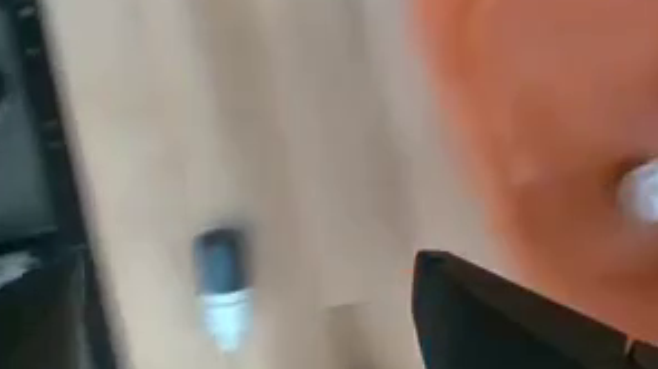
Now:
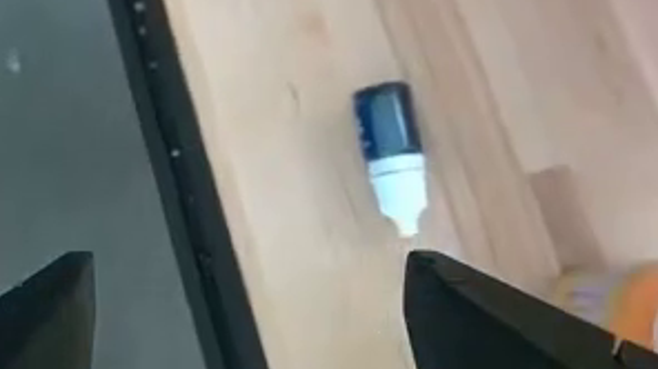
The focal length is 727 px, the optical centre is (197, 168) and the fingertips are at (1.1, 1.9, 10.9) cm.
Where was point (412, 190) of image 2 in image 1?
[232, 318]
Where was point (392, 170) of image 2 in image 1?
[217, 303]
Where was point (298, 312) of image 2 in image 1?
out of view
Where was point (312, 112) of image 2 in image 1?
[169, 237]
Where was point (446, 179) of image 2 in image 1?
[262, 307]
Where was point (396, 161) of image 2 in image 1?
[221, 297]
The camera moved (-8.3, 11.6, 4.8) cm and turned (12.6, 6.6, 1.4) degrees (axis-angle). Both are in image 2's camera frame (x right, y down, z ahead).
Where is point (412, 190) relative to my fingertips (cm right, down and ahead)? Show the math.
Same point in image 1: (232, 318)
Lens distortion: small
Corrected for the turn = (232, 318) rotated by (-12.6, -6.6, -1.4) degrees = (153, 496)
Parallax in y = 496 − 190 = 306 px
Pixels from centre = 496 − 168 = 328 px
Depth = (focal length × move down − pixels from centre × move ahead) / parallax = (727 × 11.6 − 328 × 4.8) / 306 = (8433.2 − 1574.4) / 306 = 6858.8 / 306 = 22.4 cm
Right of the camera = (x − centre x) × depth / focal length = (412 − 197) × 22.4 / 727 = 6.6 cm
Down from the camera = (y − centre y) × depth / focal length = (190 − 168) × 22.4 / 727 = 0.7 cm
Offset = (right, down, depth) − fingertips = (6.6, 0.7, 22.4) − (1.1, 1.9, 10.9) = (5.5, -1.2, 11.5) cm
Between the fingers? no
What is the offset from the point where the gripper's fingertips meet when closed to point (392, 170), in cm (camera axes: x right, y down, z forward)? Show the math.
Same point in image 1: (217, 303)
Lens distortion: small
Corrected for the turn = (217, 303) rotated by (-12.6, -6.6, -1.4) degrees = (137, 480)
Parallax in y = 480 − 170 = 310 px
Pixels from centre = 480 − 168 = 312 px
Depth = (focal length × move down − pixels from centre × move ahead) / parallax = (727 × 11.6 − 312 × 4.8) / 310 = (8433.2 − 1497.6) / 310 = 6935.6 / 310 = 22.4 cm
Right of the camera = (x − centre x) × depth / focal length = (392 − 197) × 22.4 / 727 = 6.0 cm
Down from the camera = (y − centre y) × depth / focal length = (170 − 168) × 22.4 / 727 = 0.1 cm
Offset = (right, down, depth) − fingertips = (6.0, 0.1, 22.4) − (1.1, 1.9, 10.9) = (4.9, -1.8, 11.5) cm
Between the fingers? no
